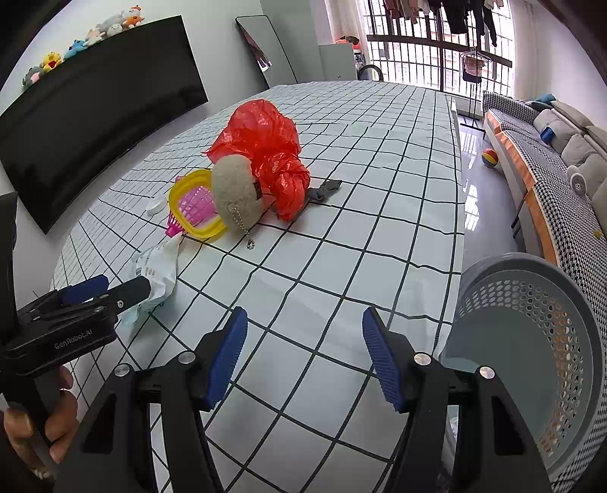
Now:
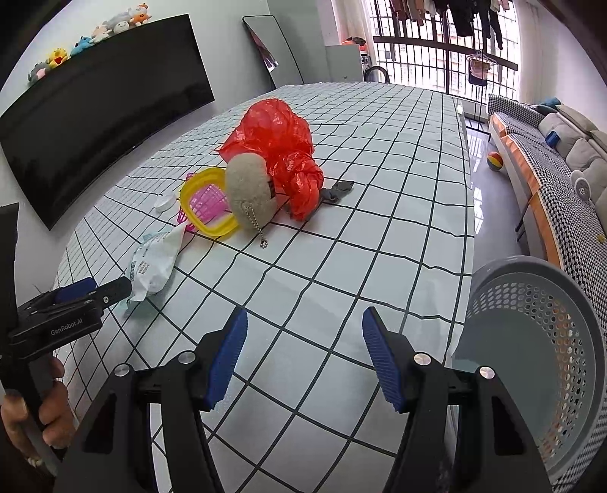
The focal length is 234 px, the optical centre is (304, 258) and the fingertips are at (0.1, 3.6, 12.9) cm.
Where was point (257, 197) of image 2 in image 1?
[243, 198]
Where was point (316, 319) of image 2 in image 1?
[301, 320]
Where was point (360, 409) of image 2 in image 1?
[345, 411]
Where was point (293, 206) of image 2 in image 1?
[278, 207]
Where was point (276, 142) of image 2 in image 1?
[262, 143]
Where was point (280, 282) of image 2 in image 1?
[267, 283]
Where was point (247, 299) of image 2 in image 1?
[234, 300]
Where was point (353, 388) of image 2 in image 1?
[338, 389]
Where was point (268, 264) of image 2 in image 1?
[254, 265]
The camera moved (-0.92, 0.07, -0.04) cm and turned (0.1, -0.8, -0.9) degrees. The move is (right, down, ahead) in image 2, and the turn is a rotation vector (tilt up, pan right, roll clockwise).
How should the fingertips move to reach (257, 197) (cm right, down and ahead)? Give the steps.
In image 1: (243, 198)
Lens distortion: too large to triangulate
Depth by eye ≈ 19.6 cm
Right of the camera ≈ -4.1 cm
Down from the camera ≈ -5.4 cm
Offset = (right, down, depth) - fingertips = (-4.1, -5.4, 19.6) - (0.1, 3.6, 12.9) = (-4.2, -9.0, 6.7) cm
Is that point where the fingertips would close? no
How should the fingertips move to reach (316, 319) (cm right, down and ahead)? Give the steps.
In image 1: (301, 320)
Lens distortion: small
Corrected for the turn = (301, 320) rotated by (-0.1, 0.8, 0.9) degrees = (303, 320)
Parallax in x = 303 - 316 = -13 px
Pixels from centre = 303 - 304 = -1 px
Depth = (focal length × move right - pixels from centre × move ahead) / parallax = (234 × (-0.92) - (-1) × (-0.04)) / (-13) = (-215.28 - 0.04) / (-13) = -215.32 / (-13) = 16.6 cm
Right of the camera = (x - centre x) × depth / focal length = (316 - 304) × 16.6 / 234 = 0.9 cm
Down from the camera = (y - centre y) × depth / focal length = (319 - 258) × 16.6 / 234 = 4.3 cm
Offset = (right, down, depth) - fingertips = (0.9, 4.3, 16.6) - (0.1, 3.6, 12.9) = (0.8, 0.7, 3.7) cm
Is that point where the fingertips would close? no
